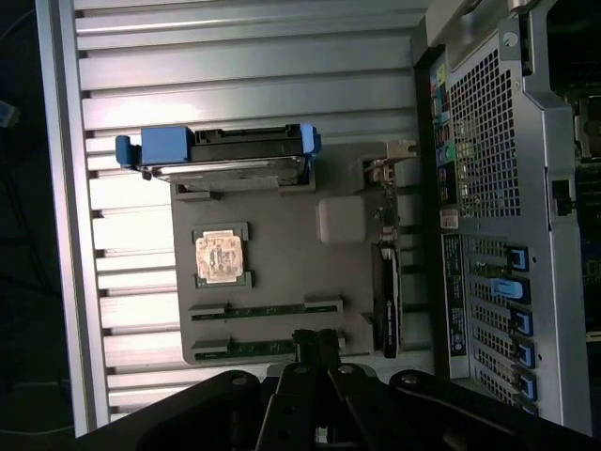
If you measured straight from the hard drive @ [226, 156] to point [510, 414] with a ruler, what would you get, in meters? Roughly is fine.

0.18

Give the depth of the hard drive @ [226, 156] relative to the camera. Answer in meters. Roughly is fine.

0.22

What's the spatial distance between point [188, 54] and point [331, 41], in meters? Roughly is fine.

0.14

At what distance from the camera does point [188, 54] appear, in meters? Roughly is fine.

0.37

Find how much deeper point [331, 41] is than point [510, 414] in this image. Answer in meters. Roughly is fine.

0.28

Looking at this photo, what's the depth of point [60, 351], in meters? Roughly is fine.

1.20

